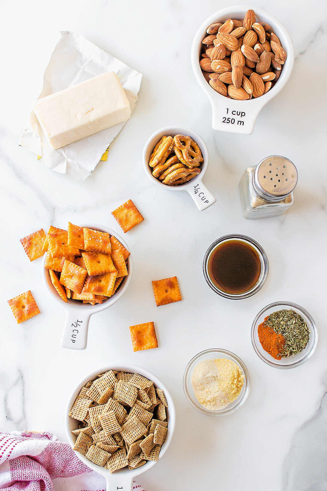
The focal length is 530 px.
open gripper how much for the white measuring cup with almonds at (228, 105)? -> 8.4 cm.
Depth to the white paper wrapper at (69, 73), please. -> 51.5 cm.
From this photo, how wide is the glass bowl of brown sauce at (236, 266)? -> 6.3 cm.
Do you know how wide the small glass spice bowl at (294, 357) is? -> 6.3 cm.
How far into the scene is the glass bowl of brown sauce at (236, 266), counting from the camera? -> 50.7 cm.
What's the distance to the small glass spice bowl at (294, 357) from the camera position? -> 50.2 cm.
